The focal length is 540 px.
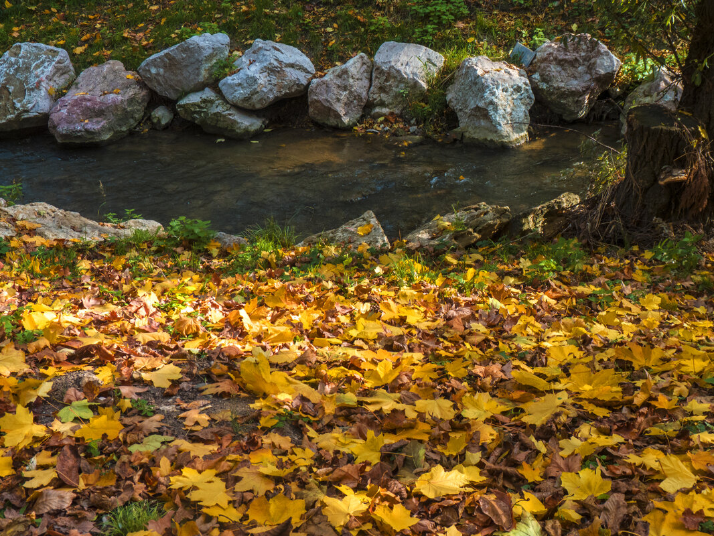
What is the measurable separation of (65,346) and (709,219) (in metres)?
4.45

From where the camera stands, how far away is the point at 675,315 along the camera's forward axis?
297cm

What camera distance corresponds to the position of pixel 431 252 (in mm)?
4551

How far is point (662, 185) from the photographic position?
417 cm

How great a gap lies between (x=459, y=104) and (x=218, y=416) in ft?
25.4

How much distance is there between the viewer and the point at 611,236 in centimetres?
445

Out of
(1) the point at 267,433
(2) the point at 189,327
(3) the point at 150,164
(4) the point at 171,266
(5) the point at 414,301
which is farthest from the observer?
(3) the point at 150,164

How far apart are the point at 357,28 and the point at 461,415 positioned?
33.4ft

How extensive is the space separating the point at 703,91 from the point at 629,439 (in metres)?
3.42

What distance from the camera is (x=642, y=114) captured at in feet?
13.9

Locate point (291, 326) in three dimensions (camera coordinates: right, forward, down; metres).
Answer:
(-0.33, 2.72, 0.29)

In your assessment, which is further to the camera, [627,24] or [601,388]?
[627,24]

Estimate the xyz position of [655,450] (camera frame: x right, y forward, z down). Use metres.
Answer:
(0.92, 1.68, 0.57)

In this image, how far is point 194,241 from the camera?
4.75m

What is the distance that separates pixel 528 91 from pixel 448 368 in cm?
739

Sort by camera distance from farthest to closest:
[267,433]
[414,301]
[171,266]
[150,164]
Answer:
[150,164]
[171,266]
[414,301]
[267,433]

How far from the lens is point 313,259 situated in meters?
4.25

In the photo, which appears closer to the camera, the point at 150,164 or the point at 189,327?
the point at 189,327

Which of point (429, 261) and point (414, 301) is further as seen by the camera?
point (429, 261)

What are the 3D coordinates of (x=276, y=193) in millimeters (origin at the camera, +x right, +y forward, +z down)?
(-1039, 7051, -970)

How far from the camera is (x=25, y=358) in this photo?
7.16 feet

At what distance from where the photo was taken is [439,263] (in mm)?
4340

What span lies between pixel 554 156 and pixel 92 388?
23.7 feet
